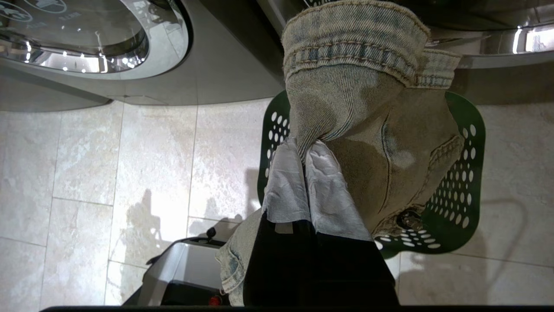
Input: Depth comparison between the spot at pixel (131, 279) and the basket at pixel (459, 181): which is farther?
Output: spot at pixel (131, 279)
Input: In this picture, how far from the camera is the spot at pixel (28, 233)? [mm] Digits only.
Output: 1181
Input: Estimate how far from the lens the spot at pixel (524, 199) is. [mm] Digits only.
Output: 664
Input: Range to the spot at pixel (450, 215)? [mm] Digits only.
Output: 535
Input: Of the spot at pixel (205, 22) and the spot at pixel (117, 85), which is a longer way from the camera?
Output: spot at pixel (117, 85)
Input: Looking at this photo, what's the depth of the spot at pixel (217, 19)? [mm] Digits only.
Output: 448
